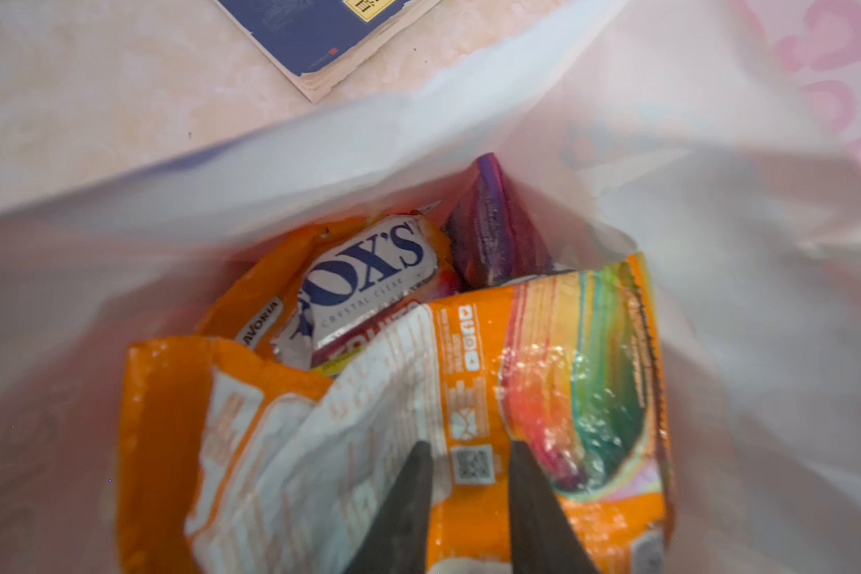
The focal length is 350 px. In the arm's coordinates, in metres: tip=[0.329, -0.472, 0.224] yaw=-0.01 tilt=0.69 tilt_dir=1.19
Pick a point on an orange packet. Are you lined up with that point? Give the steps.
Orange packet: pixel (576, 383)
Spot straight below the gripper: (466, 463)
Offset right in the image ≈ 0.029 m
Offset up in the image ≈ 0.019 m
Image right, in the arm's axes = (cos(yaw), sin(yaw)) = (cos(-0.01), sin(-0.01)) = (1.000, -0.010)
Image up, in the arm's axes = (-sin(yaw), cos(yaw)) = (0.010, 1.000)
Move = offset right × image right + offset up × image up = 0.029 × (1.000, -0.010) + 0.019 × (0.010, 1.000) = (0.029, 0.019) m
Goal = tip + move = (0.329, -0.472) + (0.029, 0.019) = (0.358, -0.453) m
Distance to move = √(0.029² + 0.019²) = 0.035 m
Lined up (within 0.02 m)? 0.035 ≥ 0.02, so no
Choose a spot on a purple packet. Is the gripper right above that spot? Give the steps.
Purple packet: pixel (490, 222)
Spot straight below the gripper: (466, 463)
Offset right in the image ≈ 0.023 m
Offset up in the image ≈ 0.076 m
Image right, in the arm's axes = (cos(yaw), sin(yaw)) = (cos(-0.01), sin(-0.01)) = (1.000, -0.010)
Image up, in the arm's axes = (-sin(yaw), cos(yaw)) = (0.010, 1.000)
Move = offset right × image right + offset up × image up = 0.023 × (1.000, -0.010) + 0.076 × (0.010, 1.000) = (0.024, 0.076) m
Goal = tip + move = (0.329, -0.472) + (0.024, 0.076) = (0.353, -0.396) m
Distance to move = √(0.024² + 0.076²) = 0.080 m
Lined up (within 0.02 m)? 0.080 ≥ 0.02, so no
